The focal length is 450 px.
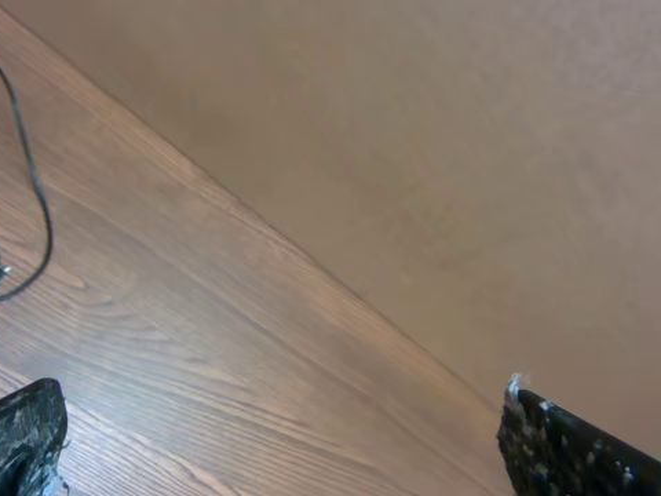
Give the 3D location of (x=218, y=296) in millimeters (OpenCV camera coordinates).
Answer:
(-163, 71, 636)

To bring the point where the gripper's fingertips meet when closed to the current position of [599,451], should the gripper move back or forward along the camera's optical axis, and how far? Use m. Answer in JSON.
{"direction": "back", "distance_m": 0.023}

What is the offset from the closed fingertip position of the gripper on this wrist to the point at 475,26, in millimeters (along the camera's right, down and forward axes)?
(150, -248, 351)

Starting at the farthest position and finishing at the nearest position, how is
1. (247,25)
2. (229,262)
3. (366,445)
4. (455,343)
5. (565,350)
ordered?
(455,343)
(565,350)
(366,445)
(229,262)
(247,25)

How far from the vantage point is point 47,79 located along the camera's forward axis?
56.8 cm

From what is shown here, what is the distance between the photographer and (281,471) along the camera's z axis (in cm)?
61.3

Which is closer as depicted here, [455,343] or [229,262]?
[229,262]

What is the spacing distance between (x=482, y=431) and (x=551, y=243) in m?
0.503

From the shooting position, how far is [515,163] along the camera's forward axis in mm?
549

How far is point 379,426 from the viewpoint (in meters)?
0.762

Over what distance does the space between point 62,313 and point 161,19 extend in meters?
0.368

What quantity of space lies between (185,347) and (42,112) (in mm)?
361

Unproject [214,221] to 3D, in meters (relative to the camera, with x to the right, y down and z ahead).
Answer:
(-0.180, -0.041, 0.676)

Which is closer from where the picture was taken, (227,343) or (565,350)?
(227,343)

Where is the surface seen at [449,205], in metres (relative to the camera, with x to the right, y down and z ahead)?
(0.160, -0.057, 0.624)

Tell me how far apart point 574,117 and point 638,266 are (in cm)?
25.2

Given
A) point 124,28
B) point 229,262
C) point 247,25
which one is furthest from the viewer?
point 229,262

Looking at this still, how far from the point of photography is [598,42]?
42.9cm

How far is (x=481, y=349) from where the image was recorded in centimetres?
86.2

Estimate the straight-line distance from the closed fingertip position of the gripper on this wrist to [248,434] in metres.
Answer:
0.558

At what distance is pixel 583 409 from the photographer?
0.919 metres

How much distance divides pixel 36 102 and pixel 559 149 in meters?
0.643

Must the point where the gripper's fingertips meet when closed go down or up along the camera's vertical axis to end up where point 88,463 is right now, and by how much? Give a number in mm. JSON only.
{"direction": "down", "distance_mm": 201}

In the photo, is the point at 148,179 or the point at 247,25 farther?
the point at 148,179

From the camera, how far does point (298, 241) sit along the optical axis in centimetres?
76.5

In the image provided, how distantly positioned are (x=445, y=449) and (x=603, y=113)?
641 millimetres

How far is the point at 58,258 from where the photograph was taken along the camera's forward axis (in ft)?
1.659
